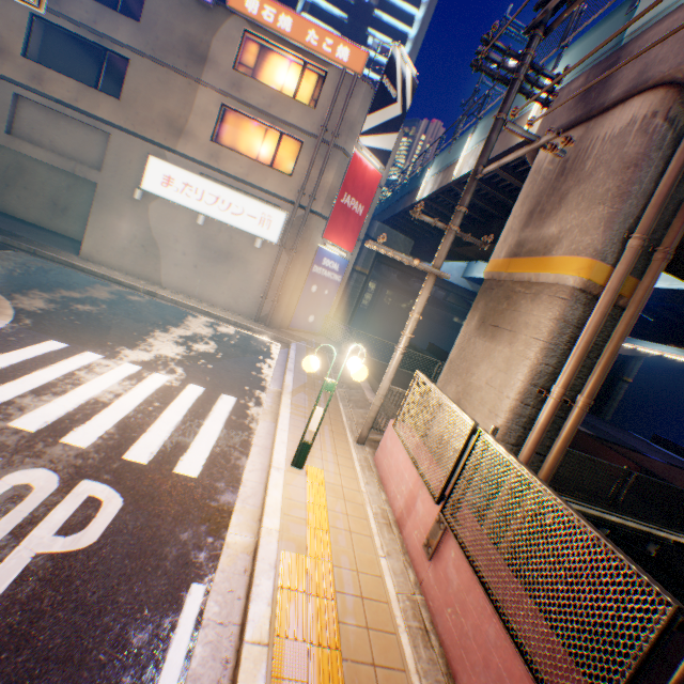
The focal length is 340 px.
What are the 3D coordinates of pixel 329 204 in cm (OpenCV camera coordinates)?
(-58, -649, 1617)

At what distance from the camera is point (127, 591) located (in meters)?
3.25

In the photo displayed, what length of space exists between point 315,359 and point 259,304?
11.8 meters

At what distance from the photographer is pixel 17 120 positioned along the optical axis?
14.2 meters

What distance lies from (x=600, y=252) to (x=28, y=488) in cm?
857

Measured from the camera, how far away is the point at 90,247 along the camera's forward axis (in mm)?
15203

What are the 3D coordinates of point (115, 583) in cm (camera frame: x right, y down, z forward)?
(-217, 231, 328)

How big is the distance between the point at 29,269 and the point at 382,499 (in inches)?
529

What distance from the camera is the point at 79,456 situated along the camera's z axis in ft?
15.1

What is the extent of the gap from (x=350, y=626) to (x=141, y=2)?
21751mm

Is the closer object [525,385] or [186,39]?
[525,385]

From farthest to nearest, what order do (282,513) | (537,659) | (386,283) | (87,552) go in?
1. (386,283)
2. (282,513)
3. (87,552)
4. (537,659)

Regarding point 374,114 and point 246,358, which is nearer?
point 246,358

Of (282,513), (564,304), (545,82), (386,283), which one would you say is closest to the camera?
(282,513)

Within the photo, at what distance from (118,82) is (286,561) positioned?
19.5 m

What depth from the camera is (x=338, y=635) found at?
134 inches

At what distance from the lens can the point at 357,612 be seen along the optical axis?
3.71 meters

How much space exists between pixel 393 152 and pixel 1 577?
2014cm

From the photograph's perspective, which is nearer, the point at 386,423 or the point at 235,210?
the point at 386,423

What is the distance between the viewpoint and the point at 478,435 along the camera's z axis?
4000 mm

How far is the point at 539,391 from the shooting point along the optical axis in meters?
6.15

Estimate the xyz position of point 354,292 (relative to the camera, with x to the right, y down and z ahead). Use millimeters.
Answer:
(1134, -4586, 31562)

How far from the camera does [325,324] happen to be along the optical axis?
19.5 meters
